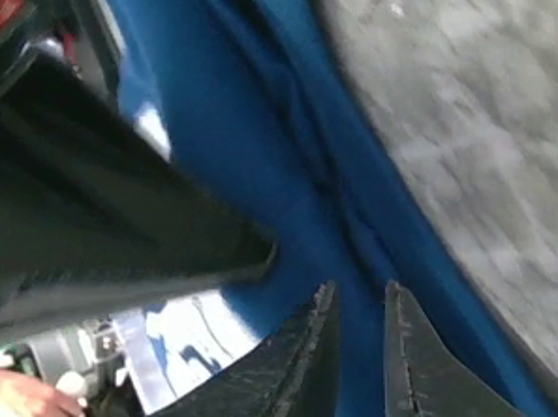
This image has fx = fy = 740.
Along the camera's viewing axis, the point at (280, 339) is 11.3 centimetres out.
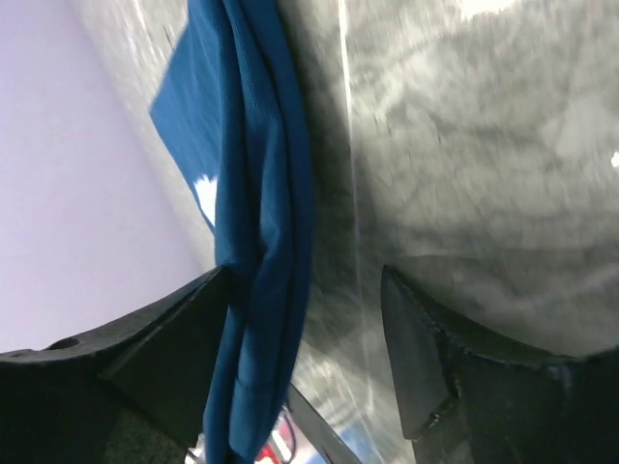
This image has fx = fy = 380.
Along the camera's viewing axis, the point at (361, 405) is 26.4 centimetres out.
